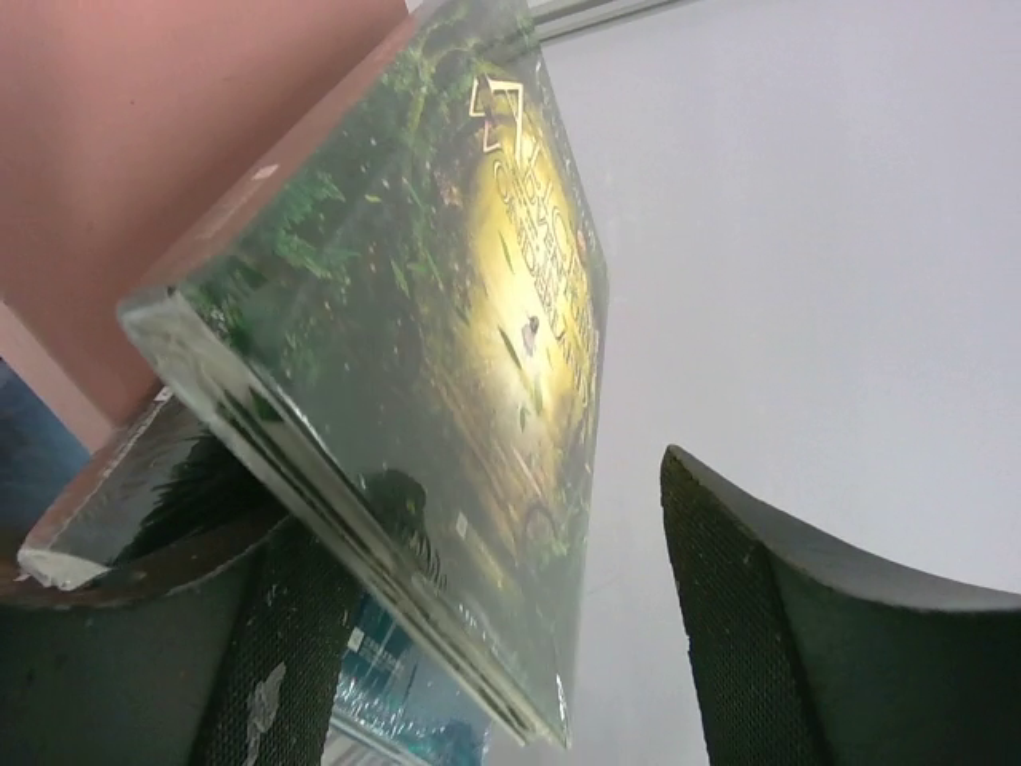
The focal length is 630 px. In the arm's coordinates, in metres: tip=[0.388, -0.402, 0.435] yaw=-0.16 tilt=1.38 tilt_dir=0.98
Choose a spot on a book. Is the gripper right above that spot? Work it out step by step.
Book: at (377, 319)
Spot straight below the gripper: (504, 463)
Gap right in the image ≈ -0.051 m
Gap up in the image ≈ 0.021 m
Image right, in the arm's axes = (cos(yaw), sin(yaw)) = (cos(-0.16), sin(-0.16)) = (0.987, -0.159)
Image up, in the arm's axes = (-sin(yaw), cos(yaw)) = (0.159, 0.987)
Move = gap right × image right + gap up × image up = -0.051 × (0.987, -0.159) + 0.021 × (0.159, 0.987) = (-0.047, 0.029) m
New position = tip + move = (0.388, -0.402) + (-0.047, 0.029) = (0.341, -0.373) m
Length of the move = √((-0.047)² + 0.029²) = 0.055 m
Lined up (within 0.02 m)? 0.055 ≥ 0.02, so no
